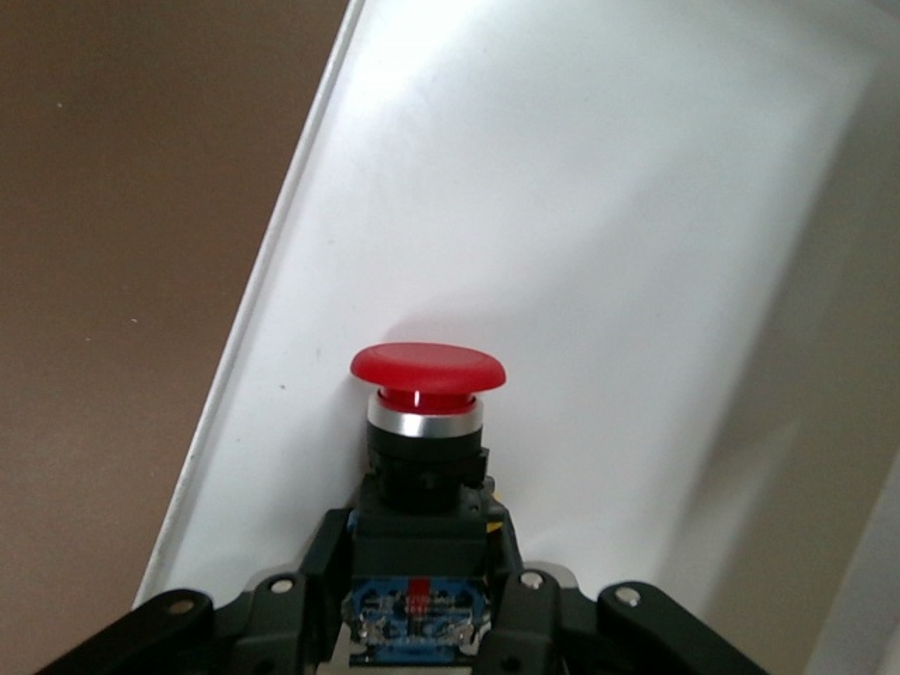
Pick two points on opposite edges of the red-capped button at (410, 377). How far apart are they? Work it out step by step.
Physical span ≈ 3.7 cm
Opposite edges: (354, 375), (502, 382)
Span in the image = √((502 − 354)² + (382 − 375)²) = 148 px
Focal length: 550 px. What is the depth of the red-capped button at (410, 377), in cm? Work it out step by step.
Distance = focal length × physical span / span in the image = 550 × 3.7 / 148 = 13.8 cm
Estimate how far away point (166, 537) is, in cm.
15.6
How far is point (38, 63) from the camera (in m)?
0.256
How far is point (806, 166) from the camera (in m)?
0.170
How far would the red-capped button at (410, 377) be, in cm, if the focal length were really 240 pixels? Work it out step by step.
Distance = focal length × physical span / span in the image = 240 × 3.7 / 148 = 6.0 cm
